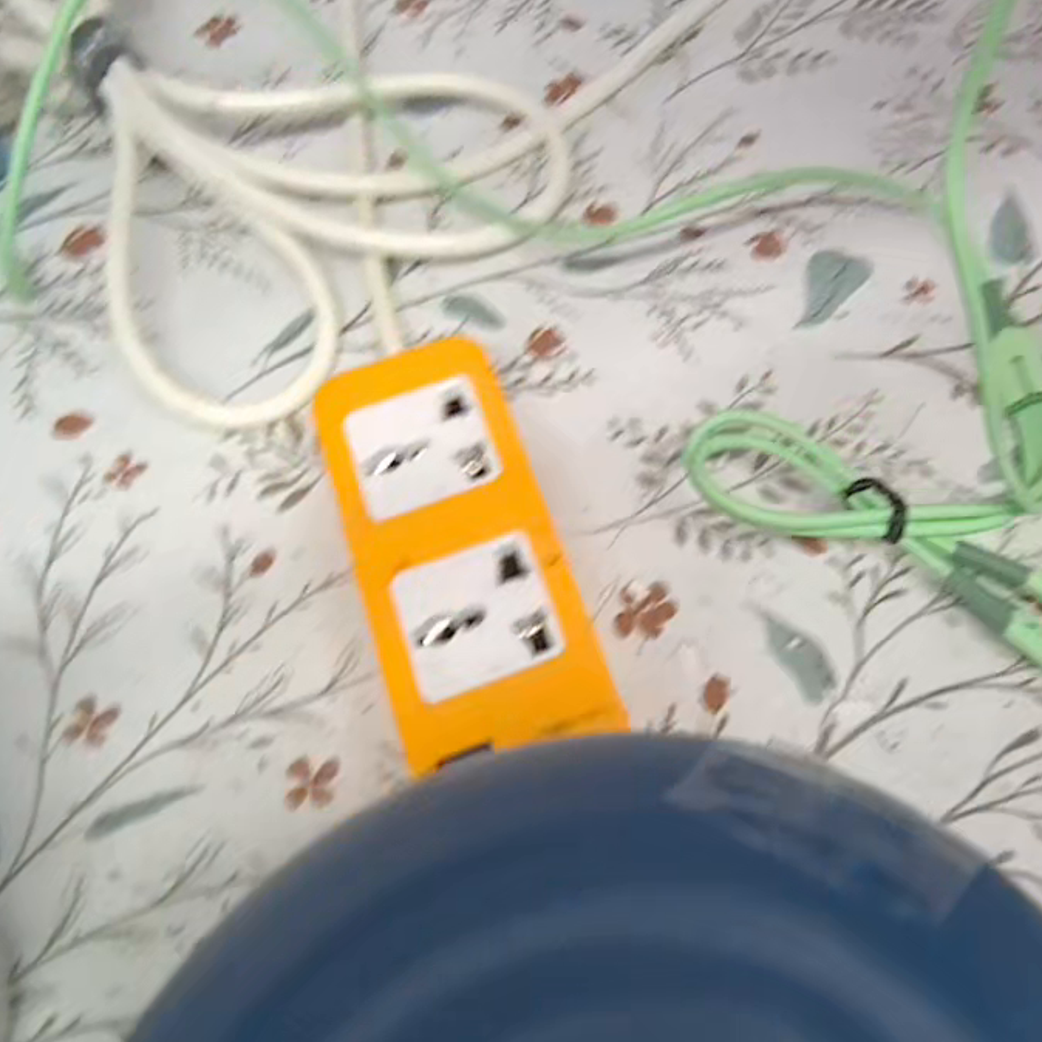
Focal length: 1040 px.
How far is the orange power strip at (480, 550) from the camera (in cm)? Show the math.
Physical size ~ 4.7 cm
Opposite edges: (359, 589), (554, 528)
Size in the image = sqrt((554 - 359)**2 + (589 - 528)**2) = 204 px
Distance = focal length * physical size / size in the image = 1040 * 4.7 / 204 = 24.0 cm
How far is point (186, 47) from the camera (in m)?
0.39
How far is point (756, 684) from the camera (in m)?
0.26
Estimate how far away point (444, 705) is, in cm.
22.6
